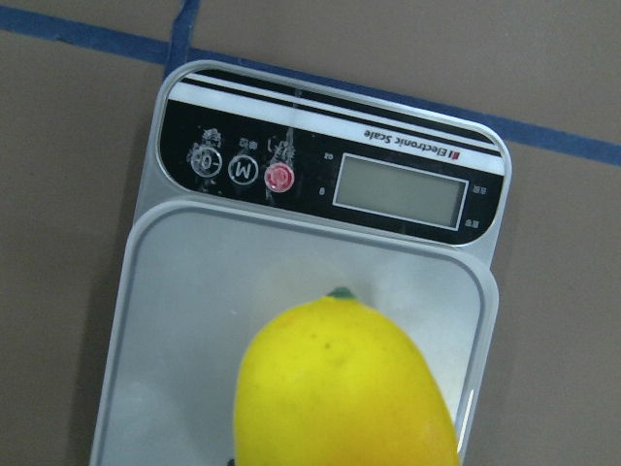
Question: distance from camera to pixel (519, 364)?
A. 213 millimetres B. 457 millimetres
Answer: A. 213 millimetres

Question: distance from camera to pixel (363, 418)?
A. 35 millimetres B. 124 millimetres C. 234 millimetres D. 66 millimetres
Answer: B. 124 millimetres

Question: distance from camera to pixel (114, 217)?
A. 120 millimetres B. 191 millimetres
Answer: B. 191 millimetres

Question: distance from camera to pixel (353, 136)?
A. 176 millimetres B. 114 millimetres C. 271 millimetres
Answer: A. 176 millimetres

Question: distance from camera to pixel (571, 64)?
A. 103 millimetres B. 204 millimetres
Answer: B. 204 millimetres

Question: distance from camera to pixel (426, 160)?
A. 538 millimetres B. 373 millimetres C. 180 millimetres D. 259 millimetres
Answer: C. 180 millimetres

